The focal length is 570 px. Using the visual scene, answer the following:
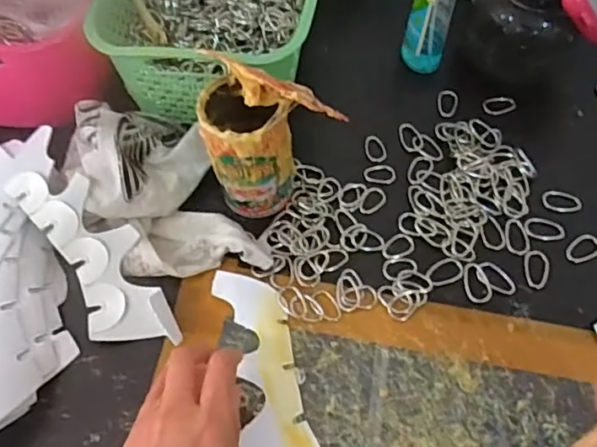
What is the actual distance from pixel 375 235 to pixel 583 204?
200 mm

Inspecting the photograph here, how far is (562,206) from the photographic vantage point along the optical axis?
52.8cm

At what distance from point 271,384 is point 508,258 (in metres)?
0.227

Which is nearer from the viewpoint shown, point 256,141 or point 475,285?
point 256,141

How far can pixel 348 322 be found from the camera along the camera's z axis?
1.540 ft

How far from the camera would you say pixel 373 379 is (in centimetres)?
44.9

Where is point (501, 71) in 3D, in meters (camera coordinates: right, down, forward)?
(0.211, -0.158, 0.577)

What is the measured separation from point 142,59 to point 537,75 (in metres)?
0.390

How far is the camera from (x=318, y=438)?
426 mm

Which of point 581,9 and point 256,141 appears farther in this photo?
point 581,9

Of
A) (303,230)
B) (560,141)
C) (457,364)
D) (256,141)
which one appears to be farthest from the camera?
(560,141)

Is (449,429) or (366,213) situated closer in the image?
(449,429)

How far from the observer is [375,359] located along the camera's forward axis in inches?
17.93

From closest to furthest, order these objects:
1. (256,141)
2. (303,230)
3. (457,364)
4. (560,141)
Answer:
(256,141), (457,364), (303,230), (560,141)

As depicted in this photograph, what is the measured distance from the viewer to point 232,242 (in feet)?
1.551

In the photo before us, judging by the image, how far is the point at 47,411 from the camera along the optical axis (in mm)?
439

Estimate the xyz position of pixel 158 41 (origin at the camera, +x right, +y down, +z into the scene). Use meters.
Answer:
(-0.132, -0.172, 0.525)

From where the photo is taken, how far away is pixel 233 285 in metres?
0.475

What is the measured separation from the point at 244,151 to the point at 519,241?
0.854 ft

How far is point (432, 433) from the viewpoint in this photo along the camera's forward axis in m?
0.431

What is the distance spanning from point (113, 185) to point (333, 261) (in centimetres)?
19.5

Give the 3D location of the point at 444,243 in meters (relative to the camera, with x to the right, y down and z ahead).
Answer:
(0.128, 0.017, 0.500)

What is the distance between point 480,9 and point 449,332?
0.325 meters
